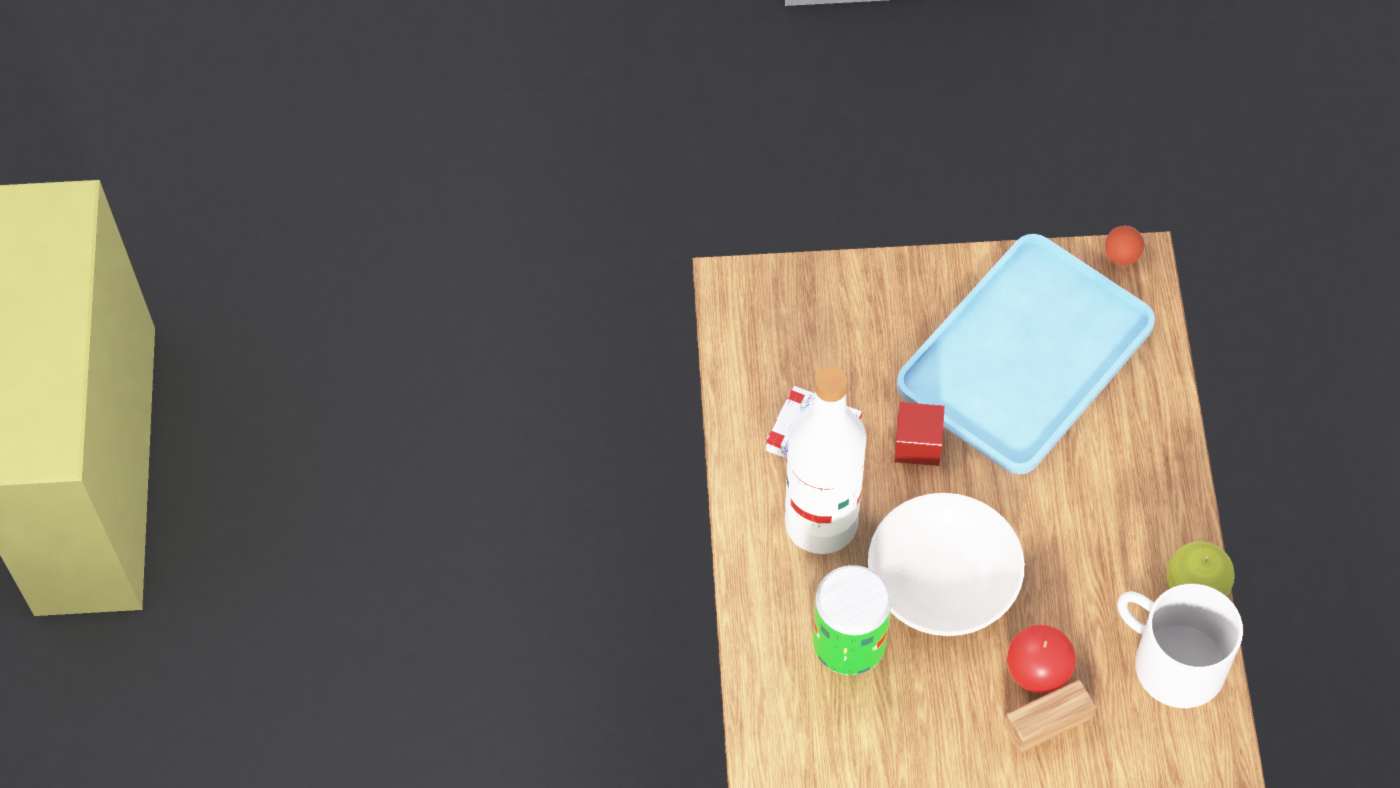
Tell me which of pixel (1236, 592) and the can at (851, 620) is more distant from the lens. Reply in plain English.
In terms of distance to the camera, between pixel (1236, 592) and the can at (851, 620) the larger belongs to pixel (1236, 592).
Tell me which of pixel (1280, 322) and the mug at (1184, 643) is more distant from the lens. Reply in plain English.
In terms of distance to the camera, between pixel (1280, 322) and the mug at (1184, 643) the larger belongs to pixel (1280, 322).
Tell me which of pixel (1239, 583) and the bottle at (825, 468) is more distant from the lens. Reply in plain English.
In terms of distance to the camera, between pixel (1239, 583) and the bottle at (825, 468) the larger belongs to pixel (1239, 583).
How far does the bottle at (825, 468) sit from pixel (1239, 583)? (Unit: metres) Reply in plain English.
Pixel (1239, 583) and the bottle at (825, 468) are 1.35 m apart.
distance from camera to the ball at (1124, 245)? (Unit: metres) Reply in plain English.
From the viewpoint of this photo, the ball at (1124, 245) is 2.88 m away.
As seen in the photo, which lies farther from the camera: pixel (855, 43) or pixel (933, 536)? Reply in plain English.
Comparing pixel (933, 536) and pixel (855, 43), the more distant object is pixel (855, 43).
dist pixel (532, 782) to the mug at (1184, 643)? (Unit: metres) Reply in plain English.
Measured point to point, pixel (532, 782) and the mug at (1184, 643) are 1.20 m apart.
